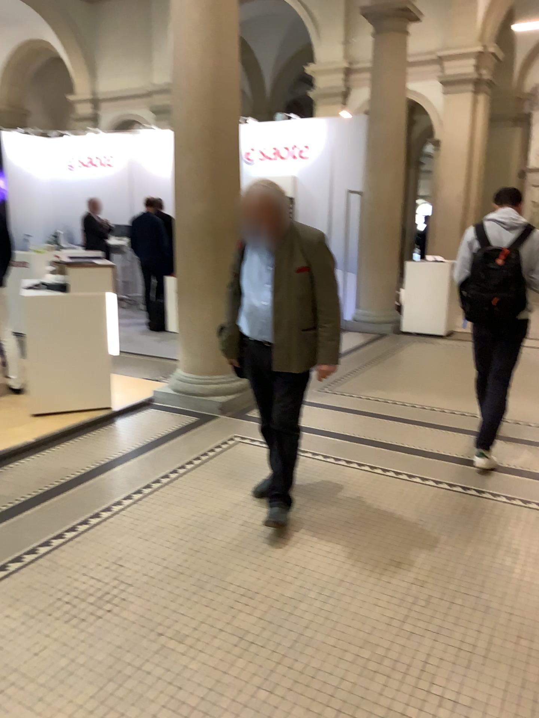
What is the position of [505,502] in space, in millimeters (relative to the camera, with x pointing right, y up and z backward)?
(1298, -804, -3303)

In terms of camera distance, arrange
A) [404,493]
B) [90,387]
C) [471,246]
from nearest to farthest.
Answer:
1. [404,493]
2. [471,246]
3. [90,387]

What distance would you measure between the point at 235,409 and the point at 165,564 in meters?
2.15

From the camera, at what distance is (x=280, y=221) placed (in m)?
2.83

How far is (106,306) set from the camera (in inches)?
180

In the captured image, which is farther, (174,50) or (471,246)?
(174,50)

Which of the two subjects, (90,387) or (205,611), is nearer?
(205,611)

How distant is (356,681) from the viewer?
6.56 ft

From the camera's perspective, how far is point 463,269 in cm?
381

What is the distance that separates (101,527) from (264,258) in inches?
61.3

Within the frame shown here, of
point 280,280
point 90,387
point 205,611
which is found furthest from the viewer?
point 90,387

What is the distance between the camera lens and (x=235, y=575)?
258 cm

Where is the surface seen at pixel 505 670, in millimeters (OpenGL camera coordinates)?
(809, -1082, -2059)

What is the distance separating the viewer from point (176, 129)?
4.50 meters

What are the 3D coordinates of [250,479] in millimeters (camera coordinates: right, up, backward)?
(-124, -731, -3553)

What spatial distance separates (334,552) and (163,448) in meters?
1.63

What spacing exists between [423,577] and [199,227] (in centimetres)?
308

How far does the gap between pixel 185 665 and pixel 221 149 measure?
3669 mm

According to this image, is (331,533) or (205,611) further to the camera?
(331,533)

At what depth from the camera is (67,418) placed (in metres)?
4.48

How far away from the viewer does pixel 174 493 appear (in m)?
3.35

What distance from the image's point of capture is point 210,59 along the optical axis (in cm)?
440

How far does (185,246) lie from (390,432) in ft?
6.97
